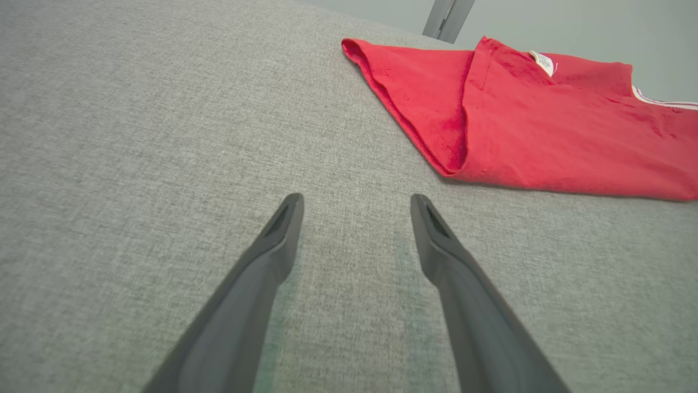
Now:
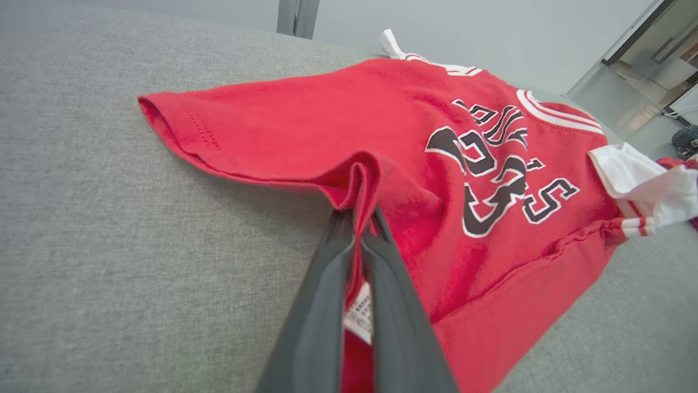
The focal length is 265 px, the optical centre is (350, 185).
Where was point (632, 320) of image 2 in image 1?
out of view
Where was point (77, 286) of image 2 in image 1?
[358, 187]
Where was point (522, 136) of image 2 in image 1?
out of view
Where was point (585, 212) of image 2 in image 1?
out of view
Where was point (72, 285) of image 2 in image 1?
[355, 185]
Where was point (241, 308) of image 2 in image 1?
[475, 237]
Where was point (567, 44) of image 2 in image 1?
out of view
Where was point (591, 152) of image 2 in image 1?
out of view
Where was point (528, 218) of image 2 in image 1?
out of view
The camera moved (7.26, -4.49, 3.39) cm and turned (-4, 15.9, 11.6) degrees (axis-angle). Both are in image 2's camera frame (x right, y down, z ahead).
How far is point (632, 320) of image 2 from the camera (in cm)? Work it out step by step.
In image 1: out of view, so can't triangulate
Estimated depth: about 17.7 cm
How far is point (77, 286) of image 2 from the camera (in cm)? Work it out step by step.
In image 1: (358, 187)
Lens distortion: too large to triangulate
Estimated depth: about 9.6 cm
